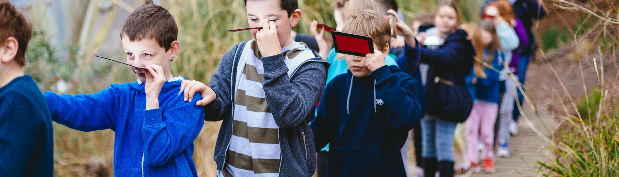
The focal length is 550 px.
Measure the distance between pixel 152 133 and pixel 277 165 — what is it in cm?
55

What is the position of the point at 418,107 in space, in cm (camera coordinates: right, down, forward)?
(50, 9, 250)

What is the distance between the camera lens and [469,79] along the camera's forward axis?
4824 millimetres

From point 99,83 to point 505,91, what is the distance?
4034 mm

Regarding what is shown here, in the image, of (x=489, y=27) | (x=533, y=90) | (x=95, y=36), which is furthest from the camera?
(x=533, y=90)

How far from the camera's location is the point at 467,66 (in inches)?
159

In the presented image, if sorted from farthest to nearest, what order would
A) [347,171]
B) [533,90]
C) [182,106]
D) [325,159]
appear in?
[533,90] > [325,159] > [347,171] > [182,106]

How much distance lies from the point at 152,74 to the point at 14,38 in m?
0.45

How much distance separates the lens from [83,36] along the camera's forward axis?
676 cm

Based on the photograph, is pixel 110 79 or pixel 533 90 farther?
pixel 533 90

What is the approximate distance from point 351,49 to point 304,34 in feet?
4.62

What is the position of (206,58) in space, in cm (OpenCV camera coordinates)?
(-94, -27, 503)

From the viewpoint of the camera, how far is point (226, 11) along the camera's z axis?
17.5ft

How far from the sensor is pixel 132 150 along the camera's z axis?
1978 mm

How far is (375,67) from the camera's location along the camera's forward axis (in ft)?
8.04

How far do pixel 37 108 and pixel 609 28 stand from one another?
3886 mm

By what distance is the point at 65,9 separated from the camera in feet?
21.8

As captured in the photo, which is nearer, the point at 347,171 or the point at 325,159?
the point at 347,171

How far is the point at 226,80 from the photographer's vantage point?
229 centimetres

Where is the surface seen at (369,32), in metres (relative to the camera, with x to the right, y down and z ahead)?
(0.28, -0.26, 2.56)

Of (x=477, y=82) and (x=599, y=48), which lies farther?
(x=477, y=82)

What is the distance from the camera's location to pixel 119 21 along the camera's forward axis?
7.04 metres

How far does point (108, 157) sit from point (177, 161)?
8.84 feet
